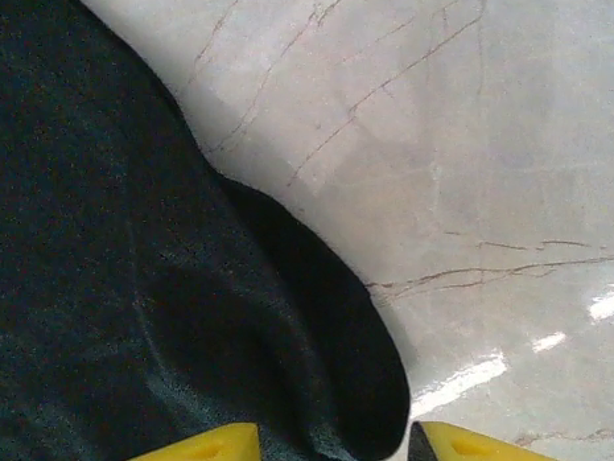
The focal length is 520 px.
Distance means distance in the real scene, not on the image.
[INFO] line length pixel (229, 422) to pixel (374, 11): 97mm
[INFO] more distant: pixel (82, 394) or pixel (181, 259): Pixel (82, 394)
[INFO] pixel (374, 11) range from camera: 101mm
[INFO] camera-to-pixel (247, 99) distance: 113mm
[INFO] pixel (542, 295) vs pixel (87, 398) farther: Pixel (87, 398)
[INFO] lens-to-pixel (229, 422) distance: 124mm
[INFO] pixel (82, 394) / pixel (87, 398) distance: 2mm
